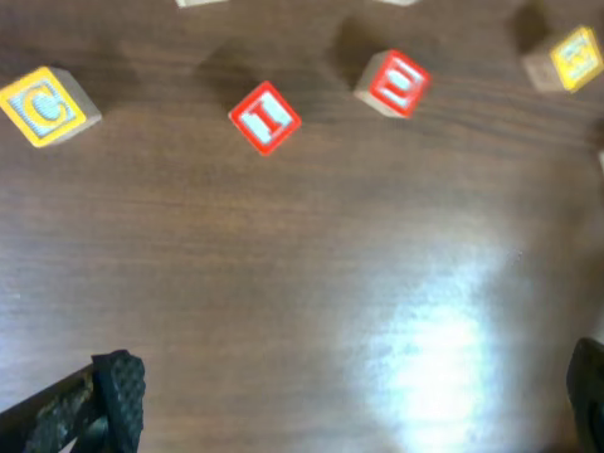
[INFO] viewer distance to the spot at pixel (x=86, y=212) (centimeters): 26.2
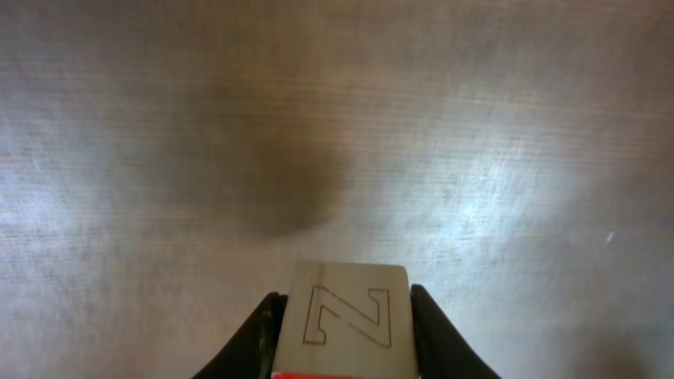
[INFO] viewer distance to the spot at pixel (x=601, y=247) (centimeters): 14.4
